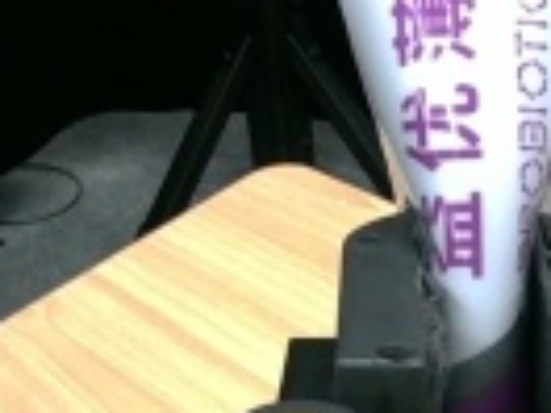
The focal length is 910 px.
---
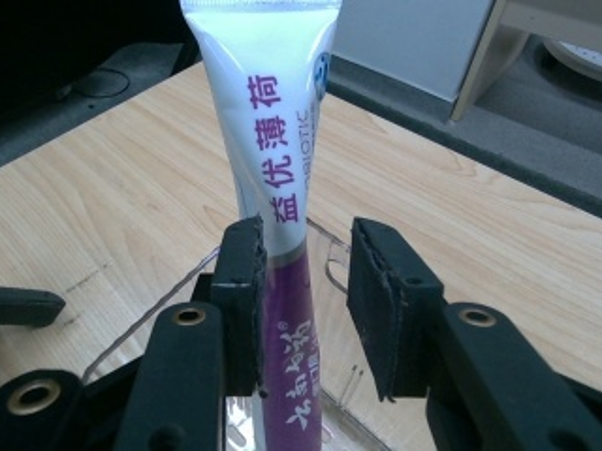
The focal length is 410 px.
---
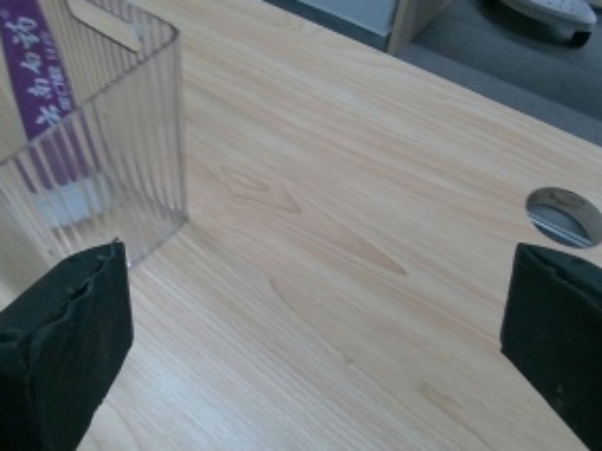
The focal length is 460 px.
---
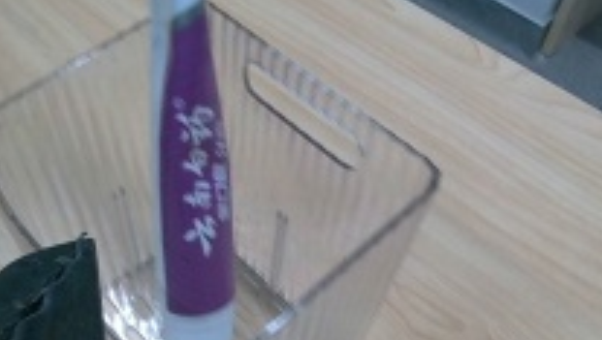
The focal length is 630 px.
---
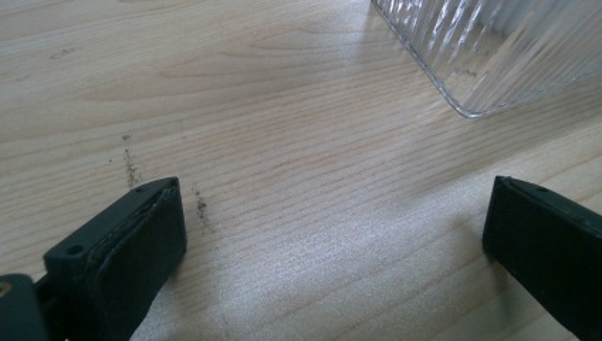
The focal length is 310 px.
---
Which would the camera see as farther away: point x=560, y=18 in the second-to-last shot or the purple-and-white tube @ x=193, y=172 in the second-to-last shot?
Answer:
Point x=560, y=18 in the second-to-last shot.
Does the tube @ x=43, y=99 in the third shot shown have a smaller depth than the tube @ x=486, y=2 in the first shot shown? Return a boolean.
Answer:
False
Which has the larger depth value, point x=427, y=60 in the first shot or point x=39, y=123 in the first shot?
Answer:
Point x=39, y=123 in the first shot.
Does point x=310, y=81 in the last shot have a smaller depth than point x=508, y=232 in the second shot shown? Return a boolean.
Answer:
True
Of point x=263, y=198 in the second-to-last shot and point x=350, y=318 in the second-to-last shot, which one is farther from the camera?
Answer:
Point x=263, y=198 in the second-to-last shot.
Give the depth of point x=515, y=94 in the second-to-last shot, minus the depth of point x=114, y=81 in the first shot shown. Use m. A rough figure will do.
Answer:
-1.3 meters.
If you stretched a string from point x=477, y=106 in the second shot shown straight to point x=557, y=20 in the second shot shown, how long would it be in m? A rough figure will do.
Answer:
0.4 meters.
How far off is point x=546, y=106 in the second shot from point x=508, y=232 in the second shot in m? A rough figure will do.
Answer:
1.4 meters.
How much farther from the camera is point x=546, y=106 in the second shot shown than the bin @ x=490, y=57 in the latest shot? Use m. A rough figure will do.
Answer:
1.3 meters.
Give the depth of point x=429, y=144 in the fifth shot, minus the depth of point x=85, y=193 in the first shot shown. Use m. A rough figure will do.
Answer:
-1.6 meters.
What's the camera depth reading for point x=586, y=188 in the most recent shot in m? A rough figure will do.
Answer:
0.1 meters.
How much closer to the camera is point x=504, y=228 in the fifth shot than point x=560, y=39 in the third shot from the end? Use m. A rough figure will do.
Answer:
1.5 meters.
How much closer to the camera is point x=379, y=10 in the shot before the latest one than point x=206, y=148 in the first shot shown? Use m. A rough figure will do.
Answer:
1.0 meters.
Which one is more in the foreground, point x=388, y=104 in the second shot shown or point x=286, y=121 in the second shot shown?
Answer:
Point x=286, y=121 in the second shot shown.
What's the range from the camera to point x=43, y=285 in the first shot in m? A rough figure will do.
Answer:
1.5 meters.
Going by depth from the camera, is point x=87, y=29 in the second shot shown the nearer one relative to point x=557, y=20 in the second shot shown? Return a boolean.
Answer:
False
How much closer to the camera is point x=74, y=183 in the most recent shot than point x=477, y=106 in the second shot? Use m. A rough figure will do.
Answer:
1.3 meters.
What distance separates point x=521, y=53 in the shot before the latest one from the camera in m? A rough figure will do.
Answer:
1.4 meters.
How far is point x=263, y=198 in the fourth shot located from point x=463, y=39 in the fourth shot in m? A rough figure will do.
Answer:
0.2 meters.
